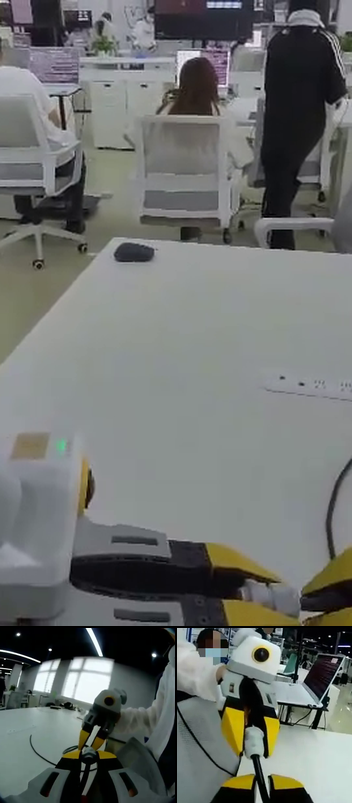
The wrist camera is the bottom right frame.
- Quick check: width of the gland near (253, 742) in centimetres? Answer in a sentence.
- I'd put it at 1.8 centimetres.
